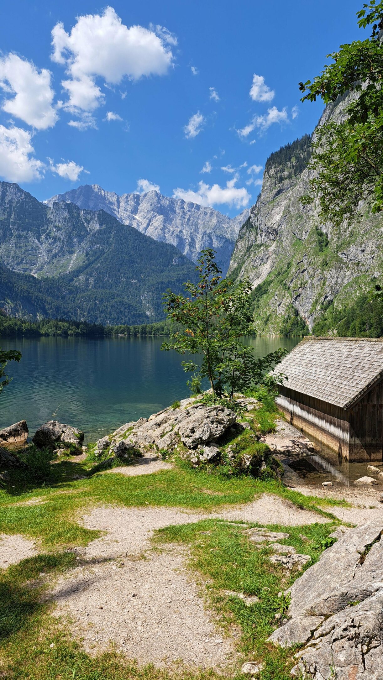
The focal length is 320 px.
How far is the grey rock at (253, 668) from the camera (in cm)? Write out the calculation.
Endpoints: (241, 666), (262, 668)
Real span ≈ 35.6 cm
Span in the image = √((262 - 241)² + (668 - 666)²) = 21 px
Distance = focal length · real span / span in the image = 320 · 35.6 / 21 = 542.5 cm
